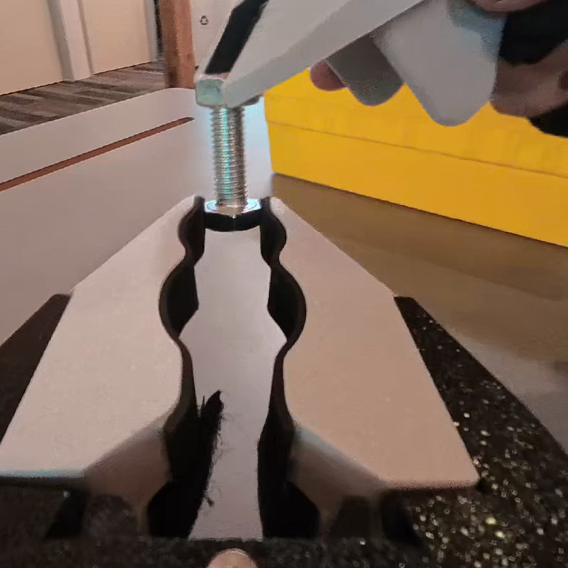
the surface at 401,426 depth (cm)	7
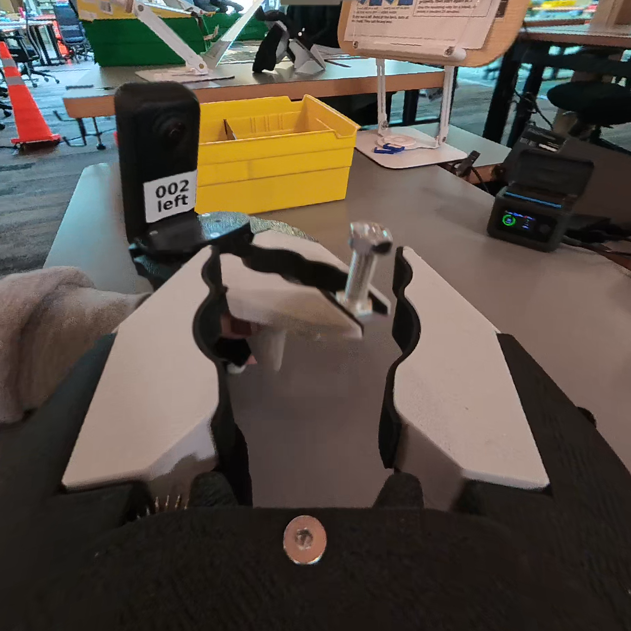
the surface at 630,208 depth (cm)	46
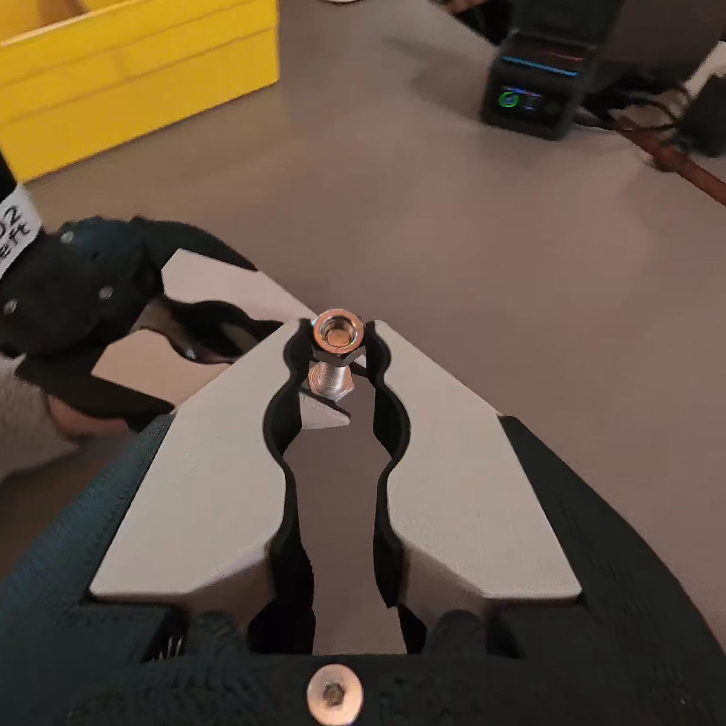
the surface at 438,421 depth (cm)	10
